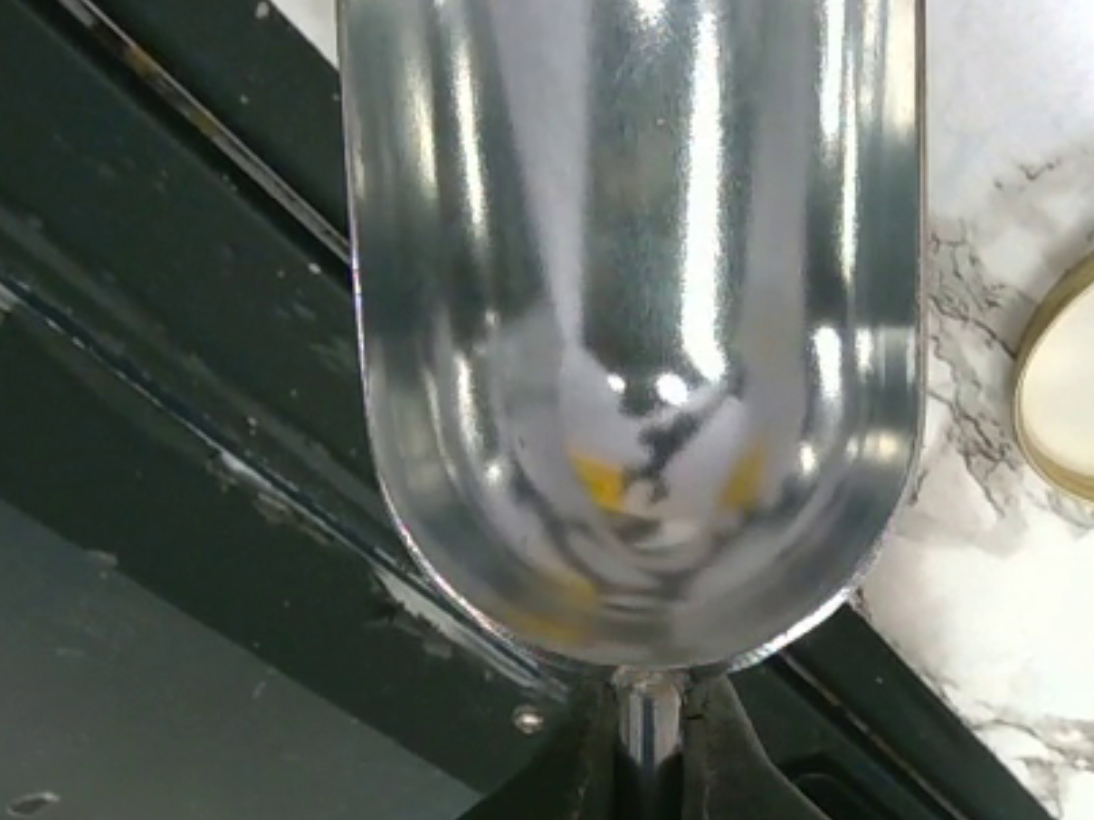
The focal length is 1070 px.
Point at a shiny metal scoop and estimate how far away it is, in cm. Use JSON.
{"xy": [636, 109], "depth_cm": 10.7}
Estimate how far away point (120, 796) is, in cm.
39.5
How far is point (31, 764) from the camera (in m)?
0.379
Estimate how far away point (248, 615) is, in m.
0.329
